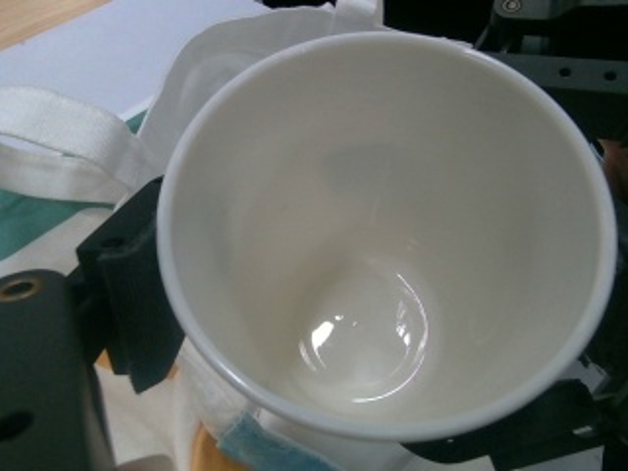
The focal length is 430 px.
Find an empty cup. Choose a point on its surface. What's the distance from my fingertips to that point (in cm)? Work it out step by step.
Where the fingertips would meet: at (356, 217), depth ~ 10.8 cm
Empty cup: at (383, 244), depth ~ 13.2 cm
Ahead = object depth - fingertip depth = 13.2 - 10.8 = 2.4 cm
Right of the fingertips ~ 0.9 cm
Down from the fingertips ~ 0.7 cm
Total distance = sqrt(ahead**2 + right**2 + down**2) = sqrt(2.4**2 + 0.9**2 + 0.7**2) = 2.7 cm
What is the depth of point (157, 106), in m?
0.20
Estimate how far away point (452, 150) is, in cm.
10.1
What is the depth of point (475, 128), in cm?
9.4
